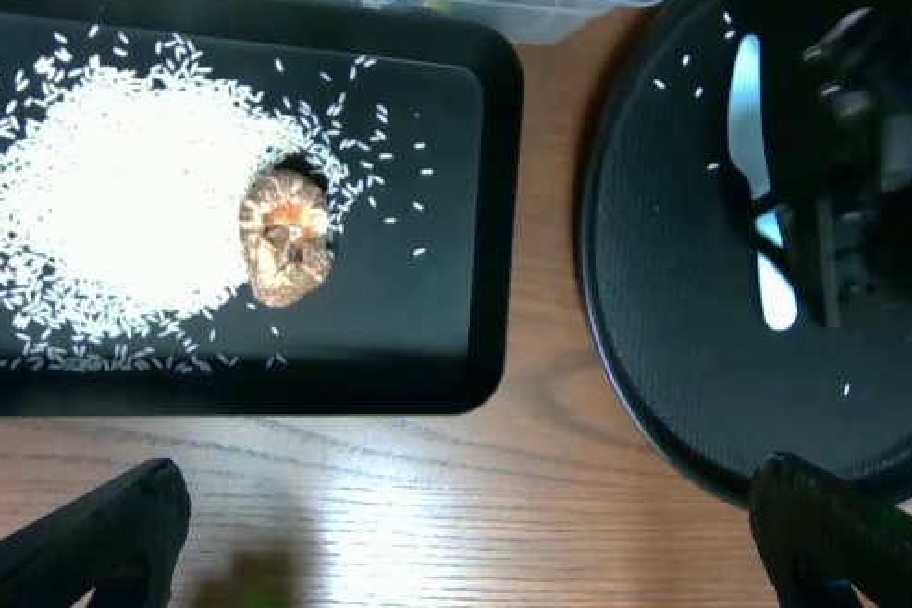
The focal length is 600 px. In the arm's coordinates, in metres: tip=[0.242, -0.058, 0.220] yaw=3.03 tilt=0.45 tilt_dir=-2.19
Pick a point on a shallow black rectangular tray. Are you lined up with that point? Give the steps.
Shallow black rectangular tray: pixel (394, 337)
Going straight down, the gripper lands at: (369, 309)
Offset right in the picture ~ 0.013 m
Offset up in the picture ~ -0.016 m
Picture right, in the arm's axes = (cos(yaw), sin(yaw)) = (cos(3.03), sin(3.03)) = (-0.994, 0.111)
Picture up, in the arm's axes = (-sin(yaw), cos(yaw)) = (-0.111, -0.994)
Move = offset right * picture right + offset up * picture up = 0.013 * (-0.994, 0.111) + (-0.016) * (-0.111, -0.994) = (-0.011, 0.017) m
Goal = tip + move = (0.242, -0.058) + (-0.011, 0.017) = (0.231, -0.041) m
Distance to move = sqrt((-0.011)**2 + 0.017**2) = 0.02025 m
Lined up (within 0.02 m)? 0.02025 >= 0.02, so no
